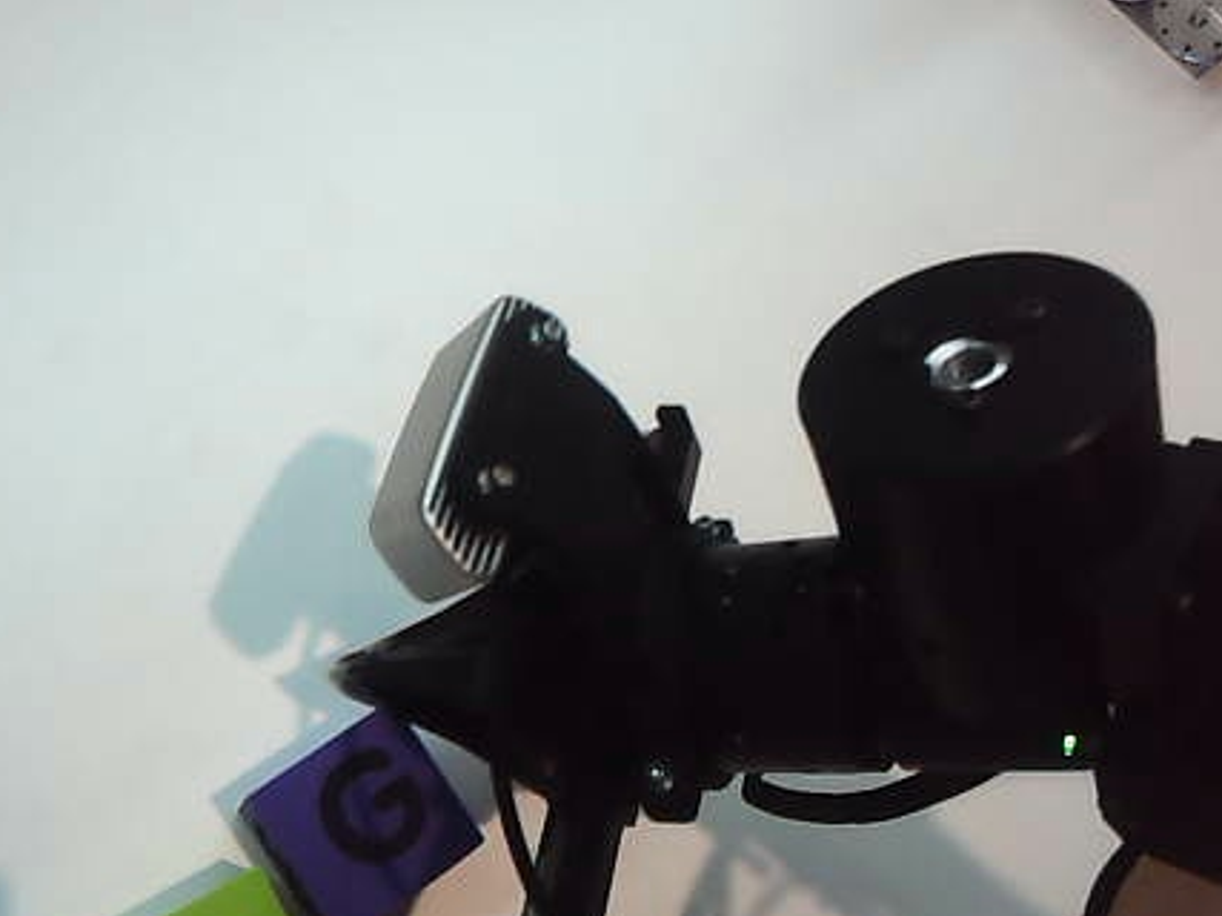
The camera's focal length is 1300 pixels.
From the image, the width of the purple block near (362,820) is estimated at 5.3 centimetres.
